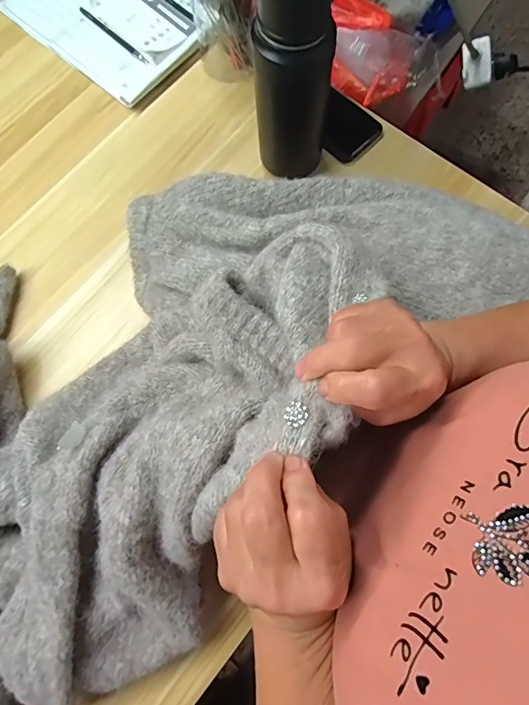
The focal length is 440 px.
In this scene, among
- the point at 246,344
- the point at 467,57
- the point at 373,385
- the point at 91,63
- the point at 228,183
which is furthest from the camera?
the point at 91,63

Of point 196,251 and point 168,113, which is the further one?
point 168,113

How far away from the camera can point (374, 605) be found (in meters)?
0.22

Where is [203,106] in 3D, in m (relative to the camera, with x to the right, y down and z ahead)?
(-0.086, -0.349, 0.616)

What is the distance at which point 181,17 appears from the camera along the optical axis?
2.098ft

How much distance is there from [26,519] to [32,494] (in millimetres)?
25

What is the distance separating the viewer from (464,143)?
4.381 ft

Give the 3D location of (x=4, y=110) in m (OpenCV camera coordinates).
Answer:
(-0.372, -0.347, 0.631)

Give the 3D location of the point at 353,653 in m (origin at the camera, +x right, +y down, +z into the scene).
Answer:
(0.044, 0.147, 0.214)

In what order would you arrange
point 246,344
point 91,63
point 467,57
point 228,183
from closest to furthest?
point 246,344 < point 228,183 < point 467,57 < point 91,63

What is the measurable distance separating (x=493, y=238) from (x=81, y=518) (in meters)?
0.46

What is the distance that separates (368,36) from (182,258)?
0.47 m

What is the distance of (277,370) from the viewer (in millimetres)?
359

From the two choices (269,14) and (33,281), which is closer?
(269,14)

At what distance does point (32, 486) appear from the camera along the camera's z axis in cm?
41.7

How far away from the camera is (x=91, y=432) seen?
1.366 ft

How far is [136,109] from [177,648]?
665mm

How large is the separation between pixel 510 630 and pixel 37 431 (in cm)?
42.4

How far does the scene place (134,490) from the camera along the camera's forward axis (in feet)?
1.21

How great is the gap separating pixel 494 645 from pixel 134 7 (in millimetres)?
835

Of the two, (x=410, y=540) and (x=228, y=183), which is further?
(x=228, y=183)

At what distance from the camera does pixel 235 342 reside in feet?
1.19

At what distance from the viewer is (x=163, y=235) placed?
0.49 meters
